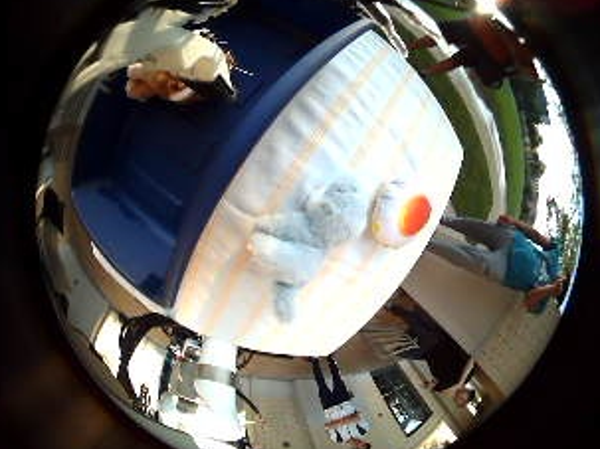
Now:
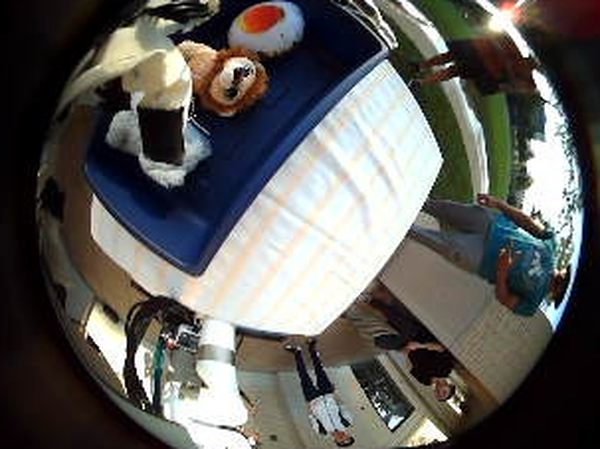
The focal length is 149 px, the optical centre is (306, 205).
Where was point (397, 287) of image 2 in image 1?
[417, 294]
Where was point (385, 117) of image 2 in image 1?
[391, 103]
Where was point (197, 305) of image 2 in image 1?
[191, 325]
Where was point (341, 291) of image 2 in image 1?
[352, 313]
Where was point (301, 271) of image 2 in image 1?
[301, 295]
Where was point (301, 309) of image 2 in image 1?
[306, 332]
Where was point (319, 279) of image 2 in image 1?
[324, 303]
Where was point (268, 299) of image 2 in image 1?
[265, 323]
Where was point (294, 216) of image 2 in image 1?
hidden
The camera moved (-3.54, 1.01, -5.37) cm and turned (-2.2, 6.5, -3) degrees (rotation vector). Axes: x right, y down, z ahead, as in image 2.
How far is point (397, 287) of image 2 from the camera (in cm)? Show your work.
Same point in image 1: (417, 294)
Lens distortion: too large to triangulate
Estimated depth ≈ 137.7 cm
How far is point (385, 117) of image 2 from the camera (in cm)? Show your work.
Same point in image 1: (391, 103)
Lens distortion: too large to triangulate
Estimated depth ≈ 25.8 cm
